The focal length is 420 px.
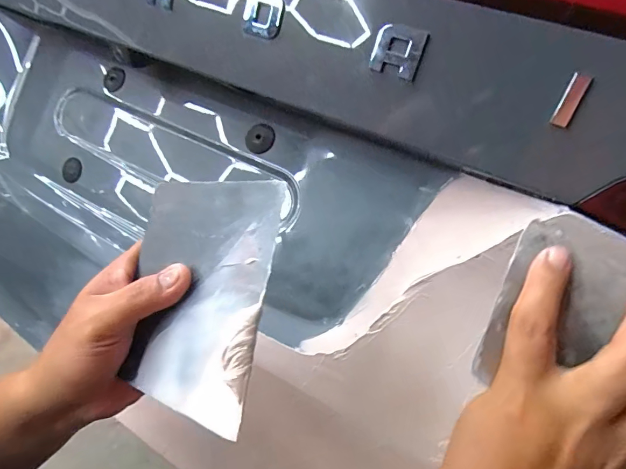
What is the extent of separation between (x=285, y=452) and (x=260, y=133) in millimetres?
291

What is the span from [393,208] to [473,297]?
0.320 ft

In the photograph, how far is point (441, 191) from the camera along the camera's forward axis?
356mm

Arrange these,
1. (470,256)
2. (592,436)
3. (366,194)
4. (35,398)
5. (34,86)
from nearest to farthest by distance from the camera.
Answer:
(592,436)
(35,398)
(470,256)
(366,194)
(34,86)

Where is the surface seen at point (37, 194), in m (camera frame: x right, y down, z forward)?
(-0.335, -0.049, 0.494)

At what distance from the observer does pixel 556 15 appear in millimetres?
267

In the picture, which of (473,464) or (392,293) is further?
(392,293)

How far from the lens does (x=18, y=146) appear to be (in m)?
0.523

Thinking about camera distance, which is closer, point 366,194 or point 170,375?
point 170,375

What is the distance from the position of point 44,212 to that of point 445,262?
455 millimetres

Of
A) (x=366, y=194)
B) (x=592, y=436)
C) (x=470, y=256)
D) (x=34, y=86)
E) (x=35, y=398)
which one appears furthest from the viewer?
(x=34, y=86)

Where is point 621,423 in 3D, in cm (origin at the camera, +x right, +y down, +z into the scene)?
(15.2, 9.4, 22.1)

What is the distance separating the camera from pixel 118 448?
4.788 ft

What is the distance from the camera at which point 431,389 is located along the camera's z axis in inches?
12.76

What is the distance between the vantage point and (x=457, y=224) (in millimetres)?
337

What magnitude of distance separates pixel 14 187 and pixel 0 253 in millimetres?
121

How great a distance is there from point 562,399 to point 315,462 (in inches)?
8.01

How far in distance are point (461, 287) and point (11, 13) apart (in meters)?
0.678

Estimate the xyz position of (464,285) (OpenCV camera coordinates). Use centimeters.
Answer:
(11.2, 3.8, 32.4)

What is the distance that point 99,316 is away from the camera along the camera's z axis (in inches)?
9.36

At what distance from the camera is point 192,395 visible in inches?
9.27

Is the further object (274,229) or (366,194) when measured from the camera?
(366,194)

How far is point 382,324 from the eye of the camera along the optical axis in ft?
1.135
